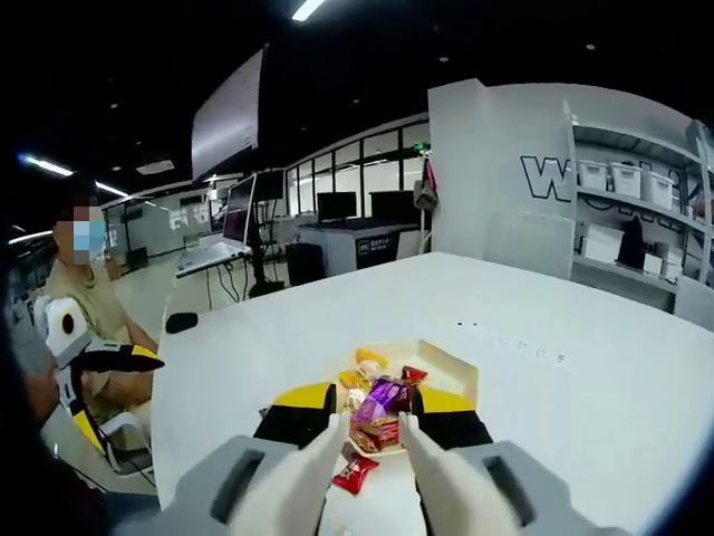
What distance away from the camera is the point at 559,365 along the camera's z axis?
298 millimetres

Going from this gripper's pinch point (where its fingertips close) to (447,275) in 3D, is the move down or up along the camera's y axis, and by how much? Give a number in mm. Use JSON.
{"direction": "up", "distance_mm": 76}

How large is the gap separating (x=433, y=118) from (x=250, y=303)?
9.444 ft

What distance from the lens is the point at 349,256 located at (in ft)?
7.69

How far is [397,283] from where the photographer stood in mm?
737

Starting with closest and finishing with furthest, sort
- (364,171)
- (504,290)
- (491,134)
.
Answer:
(504,290), (491,134), (364,171)

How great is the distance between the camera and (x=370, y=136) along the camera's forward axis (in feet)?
12.51

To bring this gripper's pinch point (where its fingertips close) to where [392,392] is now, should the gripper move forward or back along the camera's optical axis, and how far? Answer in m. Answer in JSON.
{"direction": "forward", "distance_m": 0.131}

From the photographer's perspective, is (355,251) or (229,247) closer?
(229,247)

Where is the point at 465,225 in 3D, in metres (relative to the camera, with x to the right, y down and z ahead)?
(1.069, -0.632, 2.458)

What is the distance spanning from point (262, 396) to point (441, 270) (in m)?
0.74

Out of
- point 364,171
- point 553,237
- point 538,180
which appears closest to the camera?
point 553,237

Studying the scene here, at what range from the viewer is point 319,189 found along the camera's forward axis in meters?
5.06

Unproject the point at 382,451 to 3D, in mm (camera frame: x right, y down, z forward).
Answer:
(12, 181, 202)

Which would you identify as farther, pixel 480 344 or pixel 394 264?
pixel 394 264

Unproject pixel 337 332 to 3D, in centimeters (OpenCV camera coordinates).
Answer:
(-6.7, 10.3, 46.5)

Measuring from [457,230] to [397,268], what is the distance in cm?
193.5

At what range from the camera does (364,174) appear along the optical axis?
13.681 feet

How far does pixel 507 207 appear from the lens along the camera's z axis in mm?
2163

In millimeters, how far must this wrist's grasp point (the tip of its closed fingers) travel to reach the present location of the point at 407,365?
239

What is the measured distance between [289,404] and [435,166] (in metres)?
2.89

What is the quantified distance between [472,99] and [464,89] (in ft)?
0.58

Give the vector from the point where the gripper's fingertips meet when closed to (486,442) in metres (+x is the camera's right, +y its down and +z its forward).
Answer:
(0.028, -0.001, -0.070)

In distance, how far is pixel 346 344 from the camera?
426mm

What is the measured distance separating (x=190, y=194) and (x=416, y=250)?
17.643 feet

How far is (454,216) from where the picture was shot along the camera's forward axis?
8.238 ft

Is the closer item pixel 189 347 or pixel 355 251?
pixel 189 347
